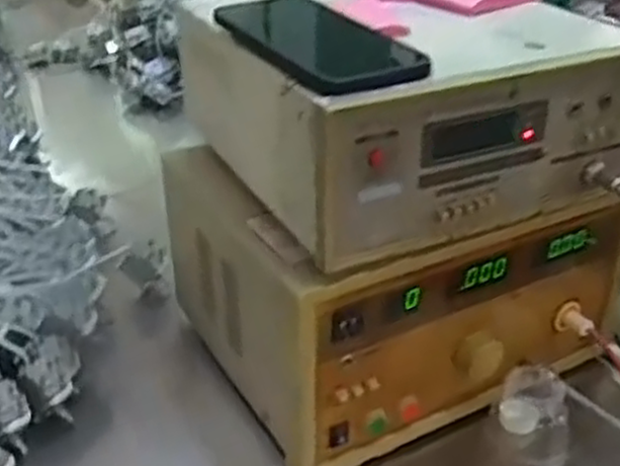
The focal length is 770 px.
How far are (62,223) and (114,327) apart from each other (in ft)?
0.42

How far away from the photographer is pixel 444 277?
54.2 centimetres

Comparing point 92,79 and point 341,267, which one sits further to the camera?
point 92,79

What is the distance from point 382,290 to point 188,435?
0.680 ft

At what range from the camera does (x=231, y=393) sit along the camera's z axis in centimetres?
65.1

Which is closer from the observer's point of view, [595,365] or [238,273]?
[238,273]

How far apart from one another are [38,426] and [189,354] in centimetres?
15.9

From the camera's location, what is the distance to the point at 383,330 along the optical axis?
53.4 cm

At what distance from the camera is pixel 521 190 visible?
518 millimetres

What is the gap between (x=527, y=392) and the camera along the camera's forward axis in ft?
1.93

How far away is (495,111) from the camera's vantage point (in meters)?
0.48

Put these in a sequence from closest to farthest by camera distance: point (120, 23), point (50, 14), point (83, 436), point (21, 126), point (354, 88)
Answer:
point (354, 88) → point (83, 436) → point (21, 126) → point (120, 23) → point (50, 14)

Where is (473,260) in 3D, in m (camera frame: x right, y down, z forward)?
(0.116, 0.020, 0.544)

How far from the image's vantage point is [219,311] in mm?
622

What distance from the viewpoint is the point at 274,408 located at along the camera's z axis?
1.881ft

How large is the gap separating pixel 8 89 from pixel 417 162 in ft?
2.84

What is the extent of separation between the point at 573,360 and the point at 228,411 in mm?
314

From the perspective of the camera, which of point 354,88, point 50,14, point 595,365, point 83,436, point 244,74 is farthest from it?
point 50,14

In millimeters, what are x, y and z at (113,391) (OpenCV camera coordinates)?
(-169, 136, 661)

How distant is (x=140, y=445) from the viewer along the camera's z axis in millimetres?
593

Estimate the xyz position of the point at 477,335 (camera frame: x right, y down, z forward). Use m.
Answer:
(0.127, 0.078, 0.581)

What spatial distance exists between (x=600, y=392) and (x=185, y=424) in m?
0.37

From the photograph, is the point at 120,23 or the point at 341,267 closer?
the point at 341,267
